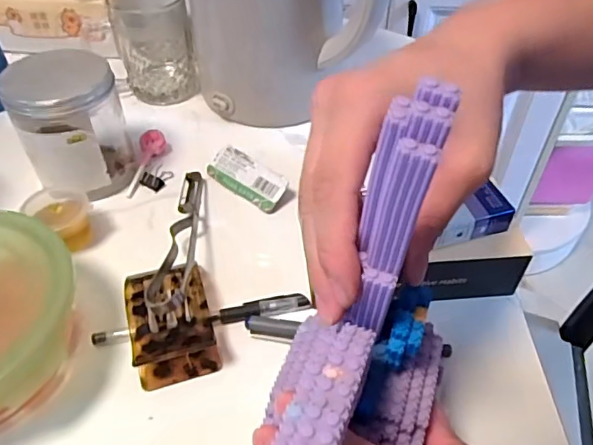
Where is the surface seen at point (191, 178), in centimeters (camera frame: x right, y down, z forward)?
(-9.4, -4.0, 45.8)

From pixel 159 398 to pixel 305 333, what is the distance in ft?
0.365

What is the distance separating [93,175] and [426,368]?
31.3 centimetres

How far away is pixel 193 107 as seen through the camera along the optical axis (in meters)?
0.540

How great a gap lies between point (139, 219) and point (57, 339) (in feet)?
0.493

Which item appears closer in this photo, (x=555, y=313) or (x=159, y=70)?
(x=159, y=70)

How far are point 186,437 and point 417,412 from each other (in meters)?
0.148

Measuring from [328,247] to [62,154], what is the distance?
0.984 feet

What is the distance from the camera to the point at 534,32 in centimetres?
22.6

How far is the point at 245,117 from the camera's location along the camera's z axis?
0.511m

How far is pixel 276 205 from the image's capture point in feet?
1.401

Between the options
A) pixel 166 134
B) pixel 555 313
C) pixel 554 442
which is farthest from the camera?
pixel 555 313

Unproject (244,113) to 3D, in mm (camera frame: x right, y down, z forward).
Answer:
(-52, -110, 509)

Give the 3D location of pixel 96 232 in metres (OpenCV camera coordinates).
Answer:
(-0.161, 0.008, 0.412)

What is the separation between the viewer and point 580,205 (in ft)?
4.276

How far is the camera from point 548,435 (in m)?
0.293

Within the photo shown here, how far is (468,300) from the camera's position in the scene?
0.369 meters

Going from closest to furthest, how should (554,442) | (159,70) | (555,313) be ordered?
(554,442), (159,70), (555,313)

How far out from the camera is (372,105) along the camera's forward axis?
19.4 cm

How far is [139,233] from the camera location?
418mm

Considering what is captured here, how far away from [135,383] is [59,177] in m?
0.190

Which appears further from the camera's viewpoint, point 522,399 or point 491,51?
point 522,399

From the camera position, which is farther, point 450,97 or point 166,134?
point 166,134
